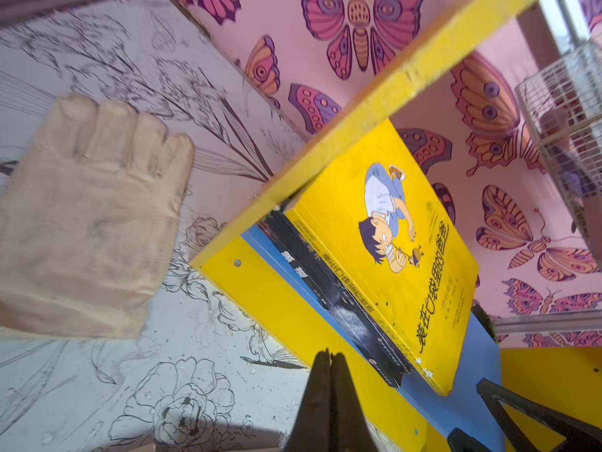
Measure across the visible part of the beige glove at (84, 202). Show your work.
Actual size: about 23.5 cm
Endpoints: (54, 335), (107, 101)
Size in pixels = sqrt((107 - 54)^2 + (335 - 101)^2) = 240 px
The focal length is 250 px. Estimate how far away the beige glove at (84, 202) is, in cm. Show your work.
Distance from the camera = focal length * actual size / size in pixels = 250 * 23.5 / 240 = 24.5 cm
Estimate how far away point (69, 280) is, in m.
0.232
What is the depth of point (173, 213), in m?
0.306
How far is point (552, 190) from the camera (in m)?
0.492
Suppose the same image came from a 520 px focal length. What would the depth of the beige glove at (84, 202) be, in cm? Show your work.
Distance from the camera = focal length * actual size / size in pixels = 520 * 23.5 / 240 = 50.9 cm
